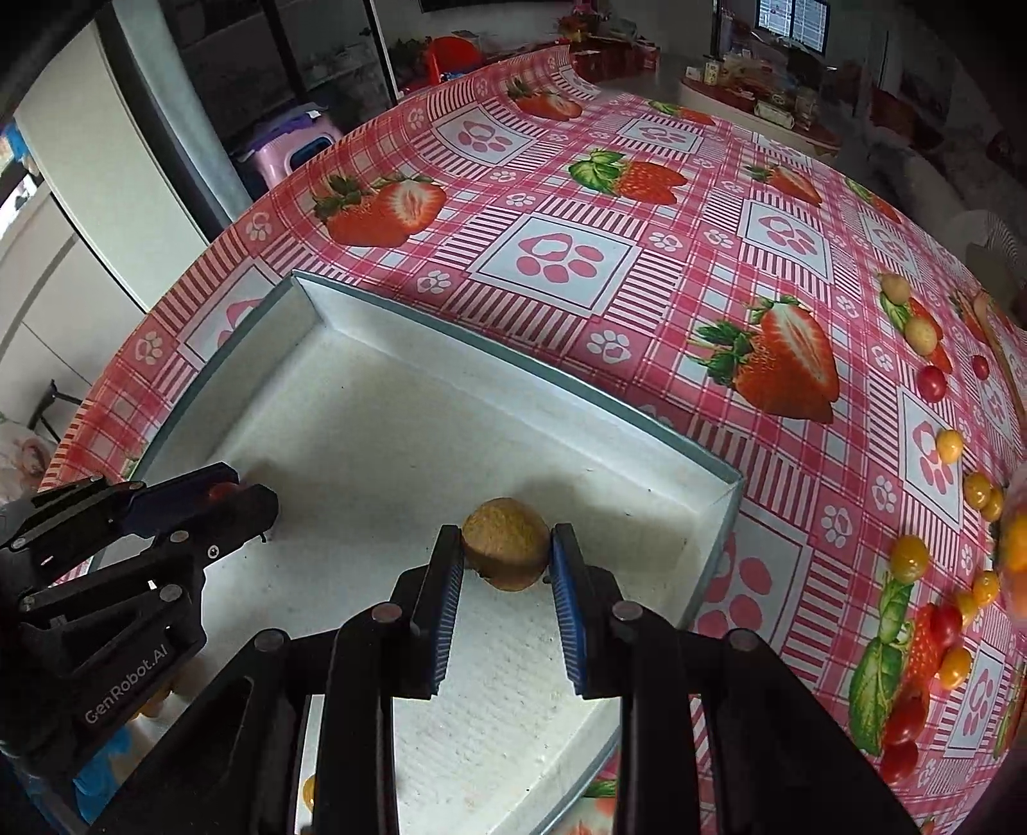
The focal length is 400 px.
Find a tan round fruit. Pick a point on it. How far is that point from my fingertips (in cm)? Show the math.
Where the fingertips would meet: pixel (506, 547), depth ≈ 12.9 cm
Tan round fruit: pixel (504, 534), depth ≈ 10.9 cm
Ahead = object depth − fingertip depth = 10.9 − 12.9 = -2.0 cm
Right of the fingertips ≈ -0.1 cm
Down from the fingertips ≈ -1.0 cm
Distance = √(ahead² + right² + down²) = √((-2.0)² + (-0.1)² + (-1.0)²) = 2.2 cm
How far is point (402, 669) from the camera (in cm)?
6.7
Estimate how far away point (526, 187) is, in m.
0.233
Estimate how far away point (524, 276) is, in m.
0.191
